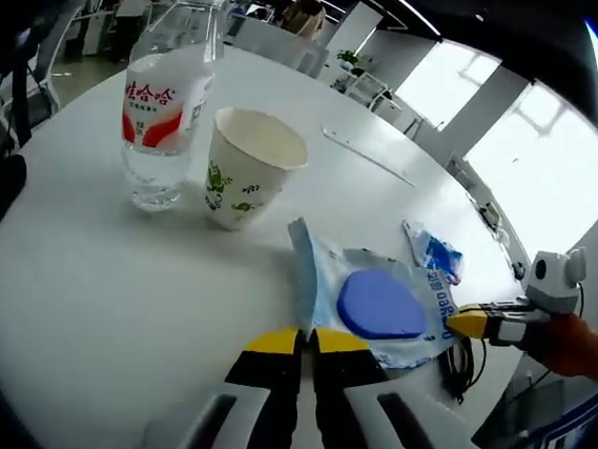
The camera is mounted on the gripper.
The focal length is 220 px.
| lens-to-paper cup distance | 0.128 m. |
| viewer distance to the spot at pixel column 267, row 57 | 0.782 m. |
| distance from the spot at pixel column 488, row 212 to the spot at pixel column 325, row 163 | 1.561 m. |
